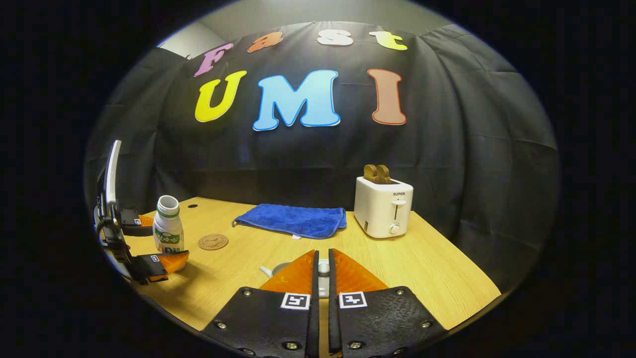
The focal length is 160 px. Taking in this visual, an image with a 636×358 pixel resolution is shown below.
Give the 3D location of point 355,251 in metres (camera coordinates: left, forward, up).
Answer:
(-0.091, 0.355, -0.192)

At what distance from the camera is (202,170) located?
67.4cm

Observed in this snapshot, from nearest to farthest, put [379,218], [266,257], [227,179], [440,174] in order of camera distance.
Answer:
[266,257], [379,218], [440,174], [227,179]

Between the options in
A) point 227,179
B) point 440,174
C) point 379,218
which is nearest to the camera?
point 379,218

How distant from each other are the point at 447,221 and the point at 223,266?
2.581 ft

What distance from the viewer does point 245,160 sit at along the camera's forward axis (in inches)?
25.70

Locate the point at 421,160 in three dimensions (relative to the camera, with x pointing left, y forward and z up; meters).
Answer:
(-0.456, 0.597, 0.115)

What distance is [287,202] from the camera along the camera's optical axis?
0.686 m

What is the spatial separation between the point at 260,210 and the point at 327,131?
0.438m

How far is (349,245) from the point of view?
0.389 m

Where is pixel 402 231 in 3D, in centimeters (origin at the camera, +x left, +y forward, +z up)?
(-24.3, 39.8, -16.1)

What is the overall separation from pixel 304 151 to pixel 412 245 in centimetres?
53.6

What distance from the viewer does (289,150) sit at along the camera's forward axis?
24.78 inches

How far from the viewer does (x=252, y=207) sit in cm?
67.1

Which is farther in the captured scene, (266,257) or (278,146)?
(278,146)

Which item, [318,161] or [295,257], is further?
[318,161]

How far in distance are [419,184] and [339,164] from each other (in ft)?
1.255

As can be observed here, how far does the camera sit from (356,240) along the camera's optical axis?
0.410 m

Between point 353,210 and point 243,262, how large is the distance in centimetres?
50.3

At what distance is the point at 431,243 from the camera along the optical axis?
13.07 inches

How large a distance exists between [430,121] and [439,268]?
66.5 centimetres

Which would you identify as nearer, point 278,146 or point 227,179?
point 278,146

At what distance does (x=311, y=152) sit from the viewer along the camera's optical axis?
0.625 metres
